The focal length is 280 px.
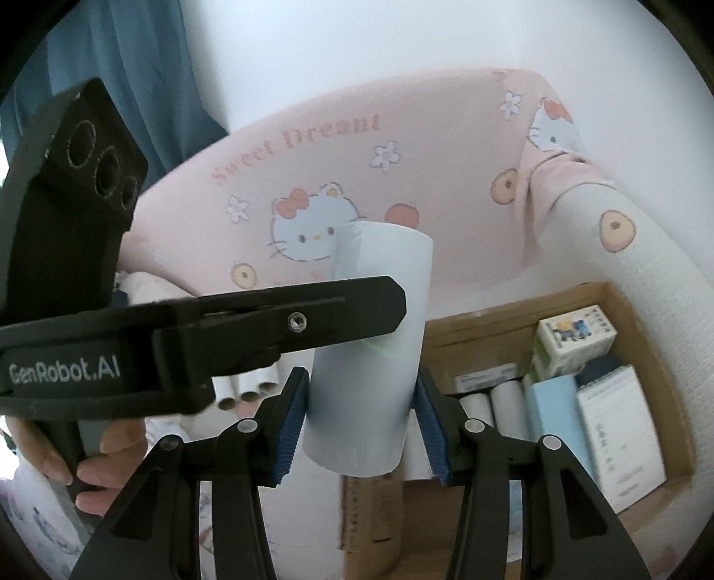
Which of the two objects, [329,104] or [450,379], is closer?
[450,379]

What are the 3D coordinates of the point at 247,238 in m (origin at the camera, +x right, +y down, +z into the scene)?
(-0.234, -0.126, 0.544)

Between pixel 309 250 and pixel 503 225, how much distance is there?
14.83 inches

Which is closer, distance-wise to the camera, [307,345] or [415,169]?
[307,345]

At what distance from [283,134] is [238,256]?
0.912 ft

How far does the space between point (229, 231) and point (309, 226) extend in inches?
7.23

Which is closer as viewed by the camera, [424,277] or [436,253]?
[424,277]

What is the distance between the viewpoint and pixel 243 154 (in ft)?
1.50

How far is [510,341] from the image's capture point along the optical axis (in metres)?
0.27

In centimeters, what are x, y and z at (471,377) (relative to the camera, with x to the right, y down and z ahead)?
(13.8, 9.7, 30.5)

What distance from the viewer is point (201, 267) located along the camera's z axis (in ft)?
1.92

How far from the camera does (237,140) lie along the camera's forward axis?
17.39 inches

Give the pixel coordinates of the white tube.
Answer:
(379,268)

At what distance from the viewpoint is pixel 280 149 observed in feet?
1.48

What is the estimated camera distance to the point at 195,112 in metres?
0.43

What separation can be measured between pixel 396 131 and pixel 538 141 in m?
0.25

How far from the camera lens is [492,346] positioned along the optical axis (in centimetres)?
27.5

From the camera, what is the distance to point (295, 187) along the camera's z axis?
0.49 m
